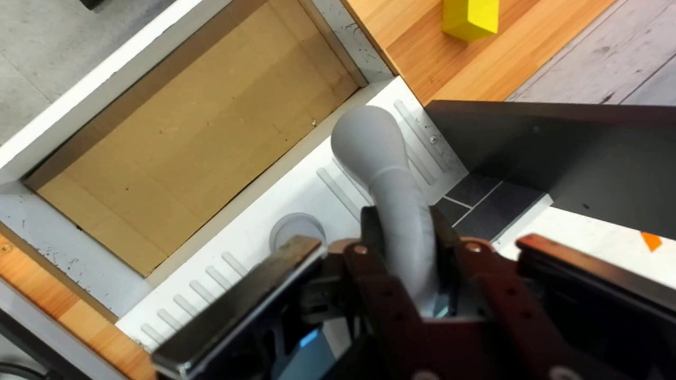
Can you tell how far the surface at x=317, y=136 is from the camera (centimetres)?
Roughly 37.8 cm from the viewpoint.
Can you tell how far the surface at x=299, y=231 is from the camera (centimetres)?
Roughly 34.1 cm from the viewpoint.
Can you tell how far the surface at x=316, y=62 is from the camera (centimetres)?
Roughly 41.3 cm from the viewpoint.
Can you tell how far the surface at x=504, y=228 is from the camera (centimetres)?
Roughly 28.0 cm from the viewpoint.
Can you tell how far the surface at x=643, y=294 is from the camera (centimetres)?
Roughly 9.7 cm from the viewpoint.
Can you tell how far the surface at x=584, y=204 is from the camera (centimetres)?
Roughly 25.2 cm from the viewpoint.
